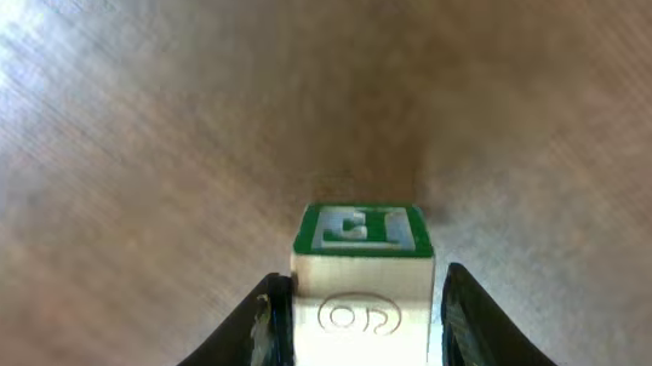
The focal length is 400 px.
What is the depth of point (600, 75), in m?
0.100
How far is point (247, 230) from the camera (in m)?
0.114
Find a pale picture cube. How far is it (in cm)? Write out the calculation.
Pixel: (362, 256)
Edges: (296, 287), (432, 287)
Size in the image = 432 − 296 = 136 px
Actual size ≈ 2.9 cm
Depth = focal length × actual size ÷ size in the image = 400 × 2.9 ÷ 136 = 8.5 cm
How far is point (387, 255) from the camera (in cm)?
8.3
